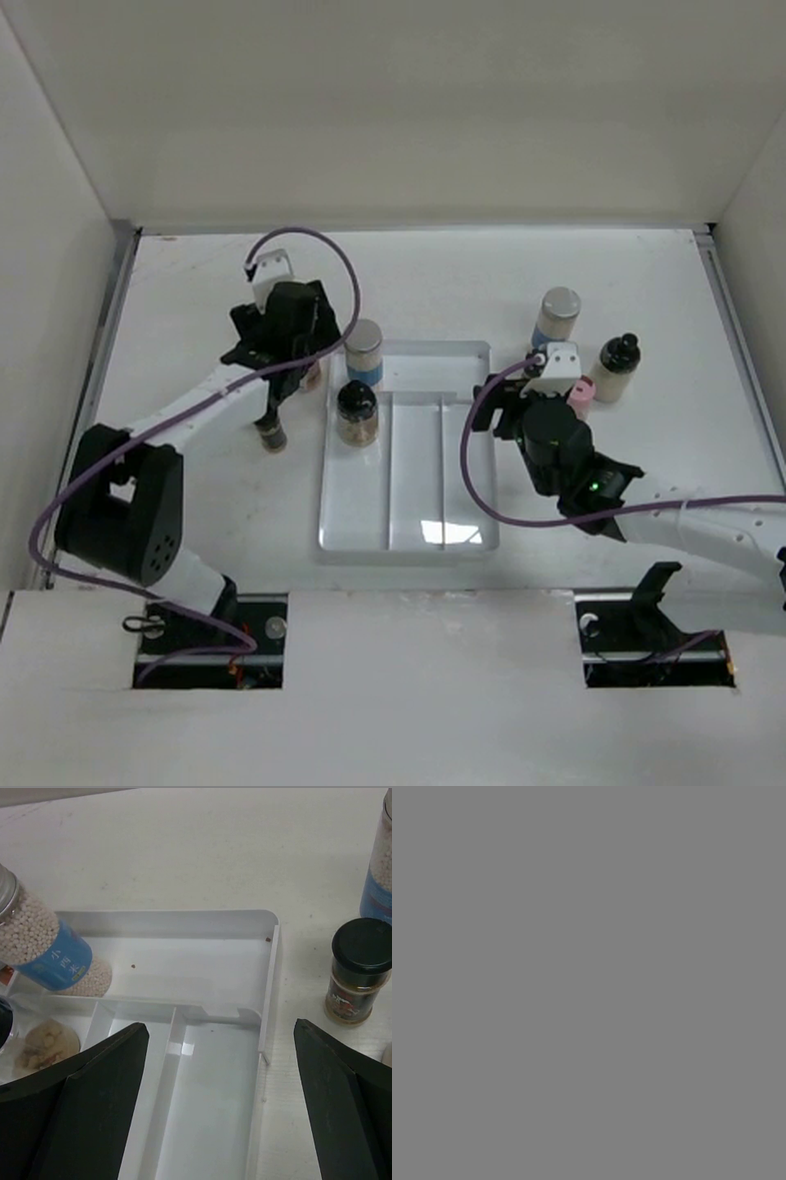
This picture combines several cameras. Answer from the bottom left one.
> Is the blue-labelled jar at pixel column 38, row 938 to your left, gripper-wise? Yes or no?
yes
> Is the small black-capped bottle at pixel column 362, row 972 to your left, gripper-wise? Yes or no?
no
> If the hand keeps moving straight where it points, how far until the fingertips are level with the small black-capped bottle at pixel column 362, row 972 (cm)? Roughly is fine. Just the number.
5
